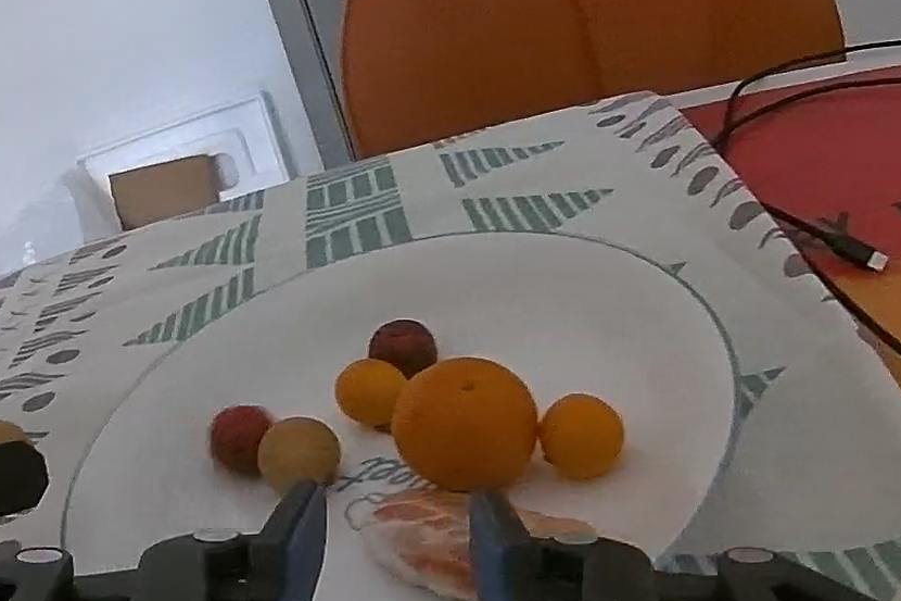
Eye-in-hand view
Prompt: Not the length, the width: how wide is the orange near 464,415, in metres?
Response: 0.042m, roughly.

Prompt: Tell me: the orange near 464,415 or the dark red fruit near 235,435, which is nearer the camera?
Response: The nearer one is the orange.

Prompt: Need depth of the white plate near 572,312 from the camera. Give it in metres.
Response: 0.272m from the camera.

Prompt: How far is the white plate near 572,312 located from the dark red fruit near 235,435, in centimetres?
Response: Just about 12.1cm.

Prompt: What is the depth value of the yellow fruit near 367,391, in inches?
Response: Looks like 10.7in.

